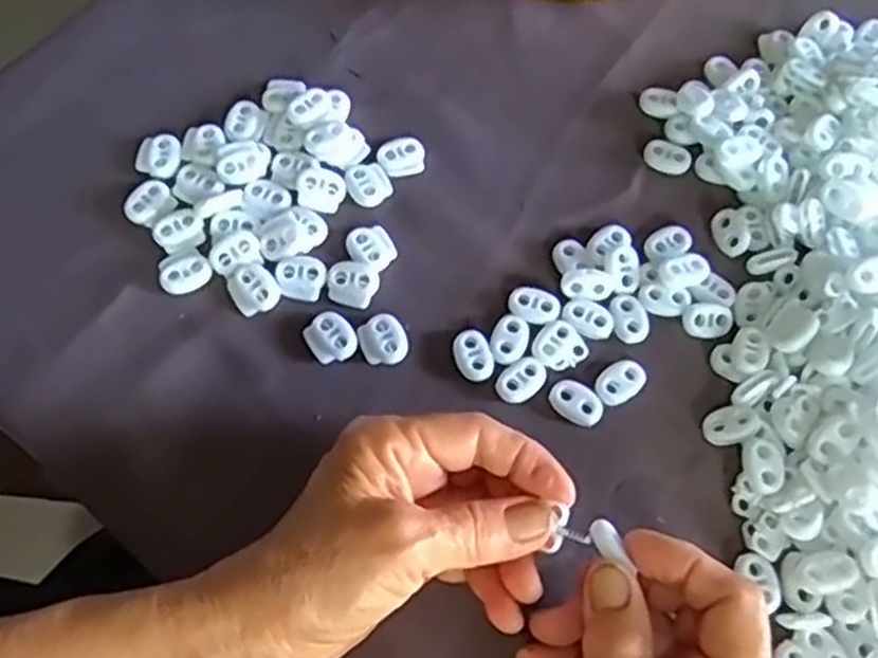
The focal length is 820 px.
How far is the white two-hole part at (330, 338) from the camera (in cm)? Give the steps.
Endpoints: (317, 315), (346, 359)
Actual span ≈ 2.3 cm
Span in pixels = √((346 − 317)² + (359 − 315)²) = 53 px
Distance from the camera = focal length × actual span ÷ span in pixels = 820 × 2.3 ÷ 53 = 35.6 cm
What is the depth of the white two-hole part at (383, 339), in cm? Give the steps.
Endpoints: (358, 339), (408, 339)
Actual span ≈ 2.1 cm
Span in pixels = 408 − 358 = 50 px
Distance from the camera = focal length × actual span ÷ span in pixels = 820 × 2.1 ÷ 50 = 34.4 cm
